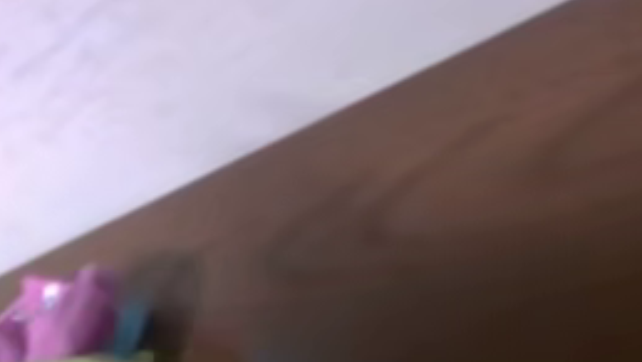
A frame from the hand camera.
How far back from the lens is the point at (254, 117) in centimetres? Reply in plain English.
Seen from the camera, the point at (254, 117) lies at a depth of 63.0 cm.
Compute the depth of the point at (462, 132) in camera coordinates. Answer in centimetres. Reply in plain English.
Along the camera's viewing axis, the point at (462, 132) is 45.9 cm out.
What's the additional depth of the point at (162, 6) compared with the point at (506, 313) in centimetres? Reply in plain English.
Taking the point at (506, 313) as the reference, the point at (162, 6) is farther away by 19.2 cm.
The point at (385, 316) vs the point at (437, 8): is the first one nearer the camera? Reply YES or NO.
YES
